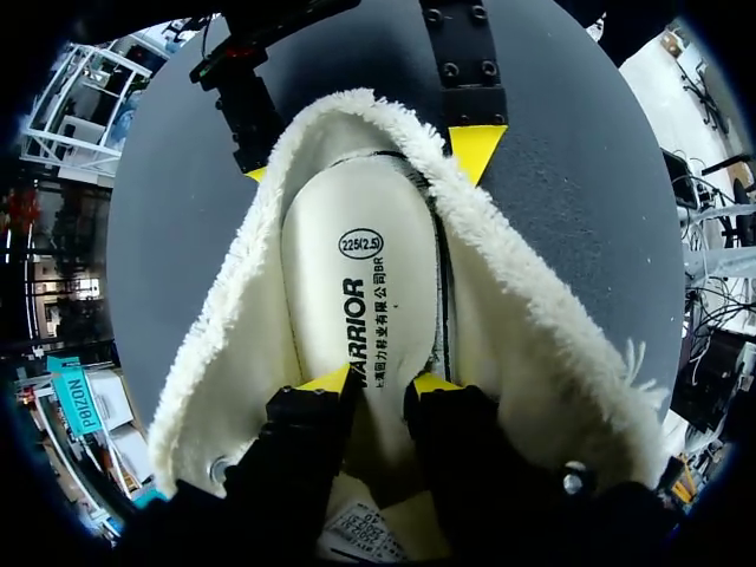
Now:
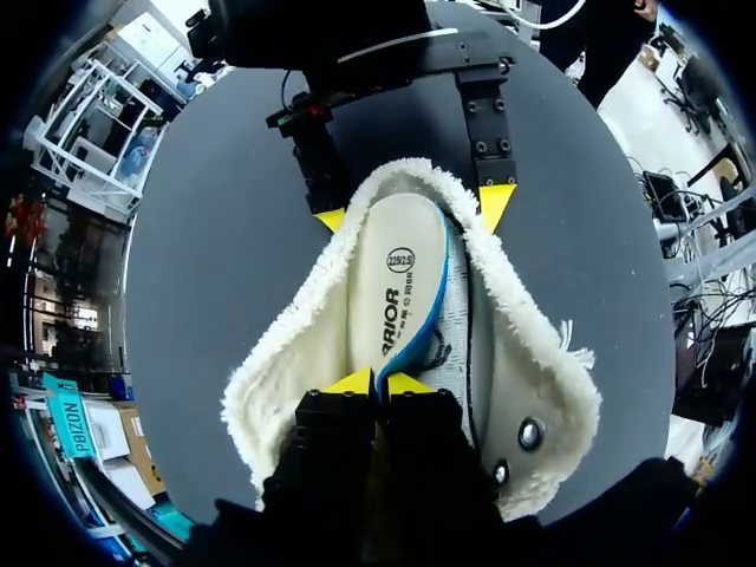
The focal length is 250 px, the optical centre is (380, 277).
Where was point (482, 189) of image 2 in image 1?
[454, 130]
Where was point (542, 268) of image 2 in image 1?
[539, 239]
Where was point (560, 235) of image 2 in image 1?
[565, 200]
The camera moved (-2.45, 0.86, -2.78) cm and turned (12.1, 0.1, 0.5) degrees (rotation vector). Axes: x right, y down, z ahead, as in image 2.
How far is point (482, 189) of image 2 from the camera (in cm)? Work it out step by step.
Match in image 1: (454, 130)
Lens distortion: too large to triangulate
Estimated depth ≈ 11.0 cm
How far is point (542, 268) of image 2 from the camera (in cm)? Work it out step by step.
Match in image 1: (539, 239)
Lens distortion: too large to triangulate
Estimated depth ≈ 13.3 cm
